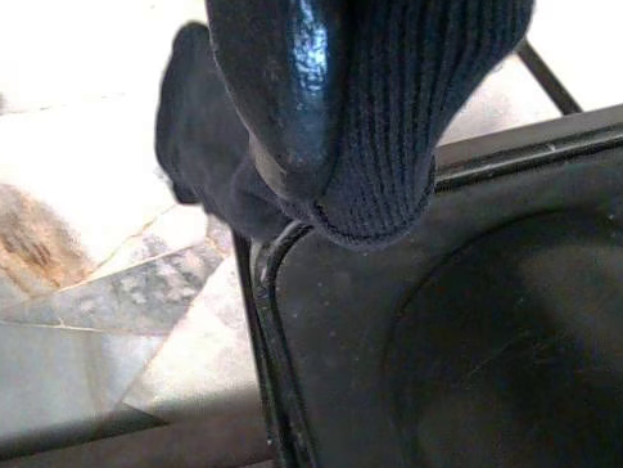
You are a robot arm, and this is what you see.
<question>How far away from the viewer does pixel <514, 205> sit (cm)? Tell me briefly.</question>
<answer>From the viewpoint of this photo, pixel <514, 205> is 32.0 cm away.</answer>
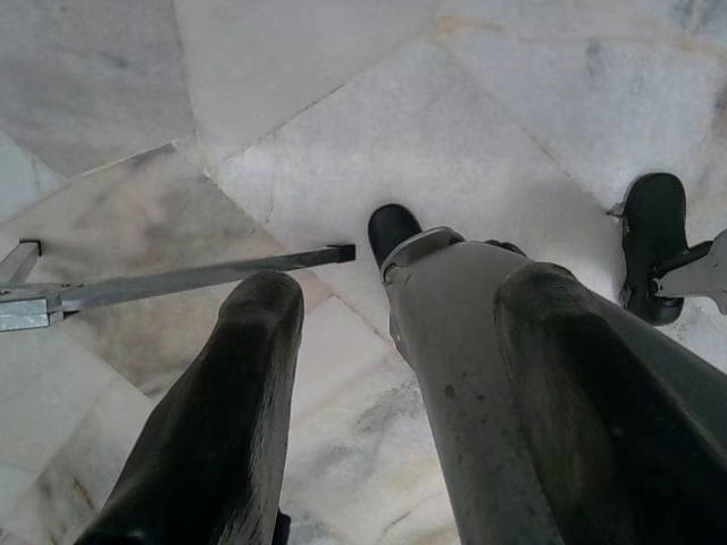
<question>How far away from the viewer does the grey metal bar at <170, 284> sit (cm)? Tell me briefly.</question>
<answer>From the viewpoint of this photo, the grey metal bar at <170, 284> is 41.1 cm away.</answer>
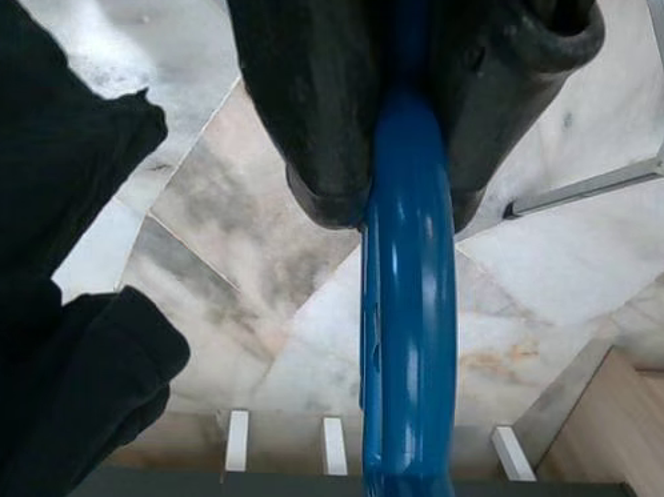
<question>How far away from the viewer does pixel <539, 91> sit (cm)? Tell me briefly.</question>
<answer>From the viewpoint of this photo, pixel <539, 91> is 6.5 cm away.</answer>
